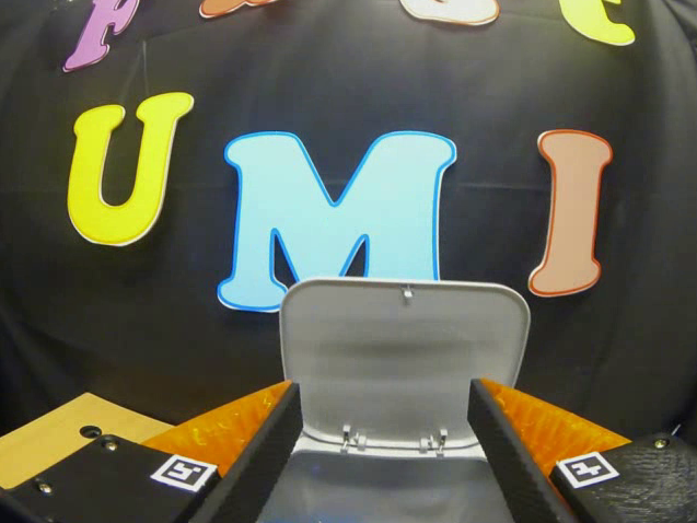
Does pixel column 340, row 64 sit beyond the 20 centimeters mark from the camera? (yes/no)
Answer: Yes.
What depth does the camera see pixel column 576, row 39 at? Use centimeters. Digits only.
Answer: 40.0
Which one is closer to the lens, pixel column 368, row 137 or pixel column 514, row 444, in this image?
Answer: pixel column 514, row 444
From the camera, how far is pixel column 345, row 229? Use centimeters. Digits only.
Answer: 46.7
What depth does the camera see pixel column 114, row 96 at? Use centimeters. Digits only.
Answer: 49.3
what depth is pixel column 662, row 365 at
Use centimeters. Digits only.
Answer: 44.3
